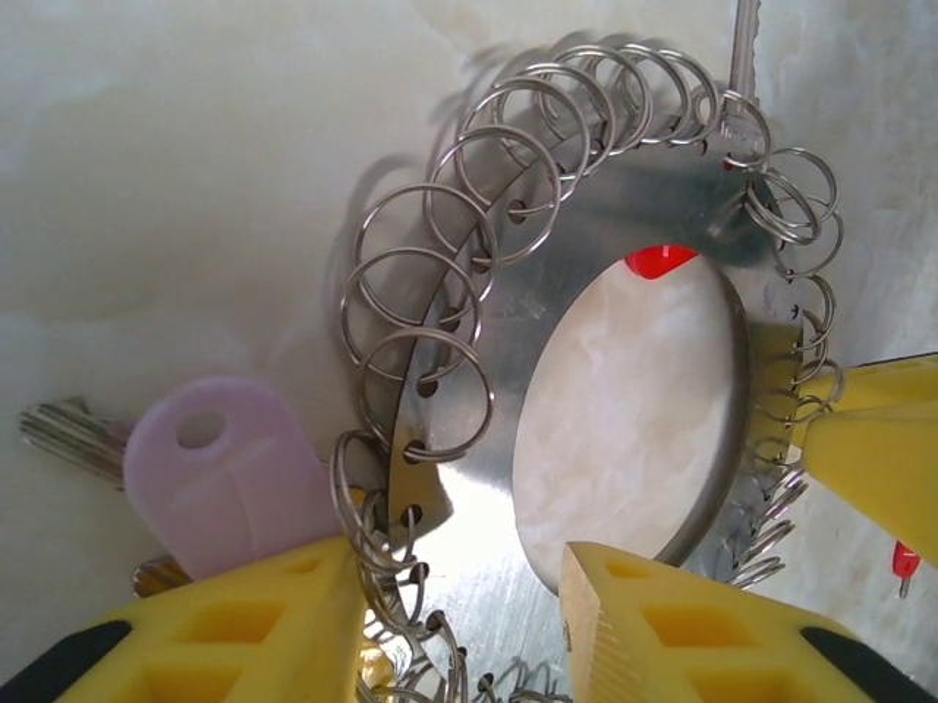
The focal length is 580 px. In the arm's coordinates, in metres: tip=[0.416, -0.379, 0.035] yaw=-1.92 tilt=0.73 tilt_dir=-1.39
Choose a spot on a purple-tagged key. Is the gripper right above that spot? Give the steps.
Purple-tagged key: pixel (222, 469)
Spot straight below the gripper: (428, 544)
Error right in the picture ≈ -0.033 m
Error up in the picture ≈ 0.019 m
Picture right, in the arm's axes = (cos(yaw), sin(yaw)) = (cos(-1.92), sin(-1.92)) = (-0.342, -0.940)
Picture up, in the arm's axes = (-sin(yaw), cos(yaw)) = (0.940, -0.342)
Move = error right × picture right + error up × picture up = -0.033 × (-0.342, -0.940) + 0.019 × (0.940, -0.342) = (0.029, 0.025) m
Target = tip + move = (0.416, -0.379) + (0.029, 0.025) = (0.445, -0.354) m
Distance to move = √(0.029² + 0.025²) = 0.038 m
Lined up (within 0.02 m)? 0.038 ≥ 0.02, so no
